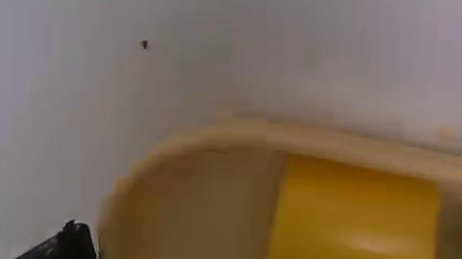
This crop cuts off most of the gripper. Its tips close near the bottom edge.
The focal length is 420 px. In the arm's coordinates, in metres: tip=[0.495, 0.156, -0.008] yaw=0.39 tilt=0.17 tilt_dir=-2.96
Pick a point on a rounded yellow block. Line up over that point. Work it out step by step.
Rounded yellow block: at (352, 231)
Going straight down, the gripper lands at: (278, 246)
Gap right in the image ≈ 0.016 m
Gap up in the image ≈ 0.015 m
Image right, in the arm's axes = (cos(yaw), sin(yaw)) = (cos(0.39), sin(0.39)) = (0.925, 0.380)
Image up, in the arm's axes = (-sin(yaw), cos(yaw)) = (-0.380, 0.925)
Move = gap right · image right + gap up · image up = 0.016 · (0.925, 0.380) + 0.015 · (-0.380, 0.925) = (0.009, 0.020) m
New position = tip + move = (0.495, 0.156) + (0.009, 0.020) = (0.504, 0.176) m
Distance to move = √(0.009² + 0.020²) = 0.022 m
Lined up already (within 0.02 m)? 0.022 ≥ 0.02, so no
